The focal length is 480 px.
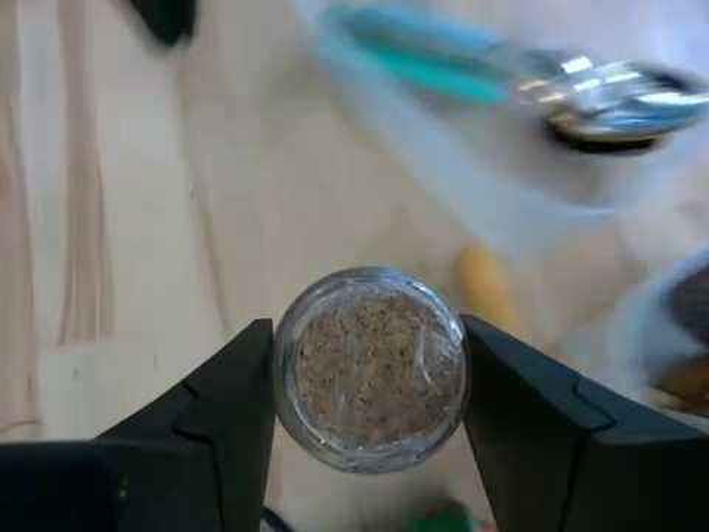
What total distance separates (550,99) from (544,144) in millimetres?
25

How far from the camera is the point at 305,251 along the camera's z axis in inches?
10.16

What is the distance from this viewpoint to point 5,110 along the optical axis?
11.08 inches

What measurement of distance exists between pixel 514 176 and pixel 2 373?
292mm

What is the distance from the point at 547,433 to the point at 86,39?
1.138 feet

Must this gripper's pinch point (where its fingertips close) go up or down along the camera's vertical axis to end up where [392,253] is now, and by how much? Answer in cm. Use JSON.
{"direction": "up", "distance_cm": 2.5}

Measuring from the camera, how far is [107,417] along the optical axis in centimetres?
23.1

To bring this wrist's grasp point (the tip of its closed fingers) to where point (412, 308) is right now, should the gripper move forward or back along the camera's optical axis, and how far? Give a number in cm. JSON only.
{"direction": "back", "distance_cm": 1.8}

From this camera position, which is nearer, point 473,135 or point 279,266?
point 279,266

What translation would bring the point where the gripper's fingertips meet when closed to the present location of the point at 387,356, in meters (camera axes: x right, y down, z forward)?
(0.001, -0.001, -0.020)

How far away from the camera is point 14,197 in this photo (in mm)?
265

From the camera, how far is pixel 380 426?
0.289 ft

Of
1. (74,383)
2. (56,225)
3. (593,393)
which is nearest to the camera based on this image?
(593,393)

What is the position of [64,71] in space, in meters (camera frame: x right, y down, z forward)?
(-0.182, -0.122, 0.290)

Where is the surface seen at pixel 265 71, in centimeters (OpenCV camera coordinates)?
(-5.5, -11.9, 29.1)

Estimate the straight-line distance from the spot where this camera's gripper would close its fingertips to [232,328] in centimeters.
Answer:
15.2

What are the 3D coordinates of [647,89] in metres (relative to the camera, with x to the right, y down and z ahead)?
(0.153, -0.092, 0.257)

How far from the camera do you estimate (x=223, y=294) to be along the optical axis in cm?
25.1

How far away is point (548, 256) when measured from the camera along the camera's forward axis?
260 millimetres

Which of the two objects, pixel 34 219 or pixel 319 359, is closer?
pixel 319 359

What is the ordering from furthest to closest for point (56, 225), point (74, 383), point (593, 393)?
point (56, 225) → point (74, 383) → point (593, 393)

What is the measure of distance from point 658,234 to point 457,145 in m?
0.117

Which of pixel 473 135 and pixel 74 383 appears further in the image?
pixel 473 135

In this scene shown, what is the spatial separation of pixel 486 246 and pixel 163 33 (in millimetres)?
183

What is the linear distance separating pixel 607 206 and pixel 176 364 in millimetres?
245

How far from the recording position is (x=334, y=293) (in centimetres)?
9.2

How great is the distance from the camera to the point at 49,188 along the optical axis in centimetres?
26.7
